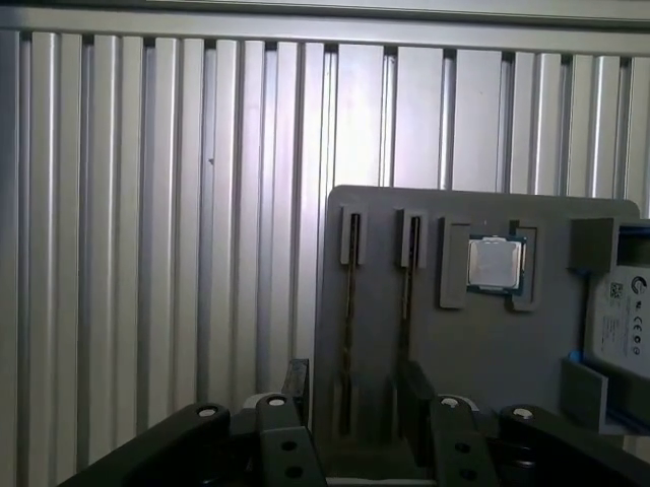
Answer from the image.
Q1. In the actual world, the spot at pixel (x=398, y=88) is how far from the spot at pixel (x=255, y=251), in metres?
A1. About 0.142m.

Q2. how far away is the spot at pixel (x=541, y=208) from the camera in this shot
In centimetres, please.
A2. About 25.9cm.

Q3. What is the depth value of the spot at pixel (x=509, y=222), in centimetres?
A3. About 25.8cm.

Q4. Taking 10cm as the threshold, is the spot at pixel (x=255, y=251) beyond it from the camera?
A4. Yes.

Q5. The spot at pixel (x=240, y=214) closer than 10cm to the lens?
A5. No.

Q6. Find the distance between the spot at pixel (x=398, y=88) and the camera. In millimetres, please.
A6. About 263mm.

